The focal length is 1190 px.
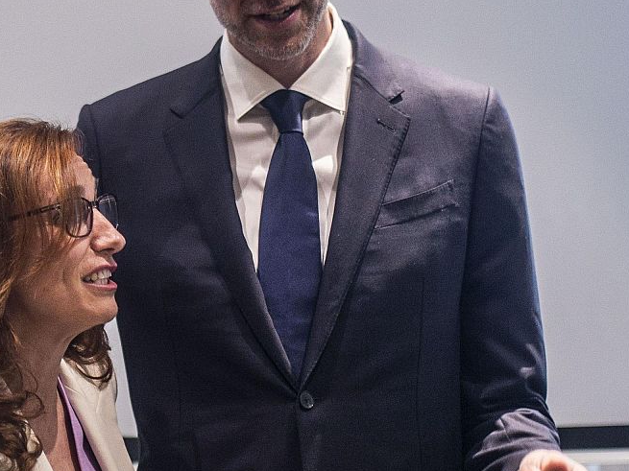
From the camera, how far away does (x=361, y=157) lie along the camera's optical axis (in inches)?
66.0

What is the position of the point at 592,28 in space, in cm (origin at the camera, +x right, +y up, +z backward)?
(70, 52, -303)

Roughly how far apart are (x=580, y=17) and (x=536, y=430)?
5.51ft

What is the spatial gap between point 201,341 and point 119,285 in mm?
176

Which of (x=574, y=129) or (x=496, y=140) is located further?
(x=574, y=129)

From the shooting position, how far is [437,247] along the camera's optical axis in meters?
1.66

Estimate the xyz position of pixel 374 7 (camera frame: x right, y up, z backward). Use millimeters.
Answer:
(151, 582, -3023)

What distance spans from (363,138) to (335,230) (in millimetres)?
148

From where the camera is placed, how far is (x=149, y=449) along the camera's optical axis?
1.71m

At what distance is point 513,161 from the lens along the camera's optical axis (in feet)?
5.77

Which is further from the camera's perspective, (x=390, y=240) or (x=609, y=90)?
(x=609, y=90)

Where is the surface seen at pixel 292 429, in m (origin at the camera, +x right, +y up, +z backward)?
(-0.03, -0.26, -1.61)

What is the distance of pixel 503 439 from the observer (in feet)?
5.32

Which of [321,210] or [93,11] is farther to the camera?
[93,11]

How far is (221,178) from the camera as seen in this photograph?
1.69 meters

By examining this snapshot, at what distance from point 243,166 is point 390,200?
230 millimetres

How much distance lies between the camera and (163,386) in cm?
168

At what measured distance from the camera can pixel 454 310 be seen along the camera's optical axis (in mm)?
1701

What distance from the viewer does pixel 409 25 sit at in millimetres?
3026

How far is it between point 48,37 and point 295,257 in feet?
5.23

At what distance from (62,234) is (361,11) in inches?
64.2
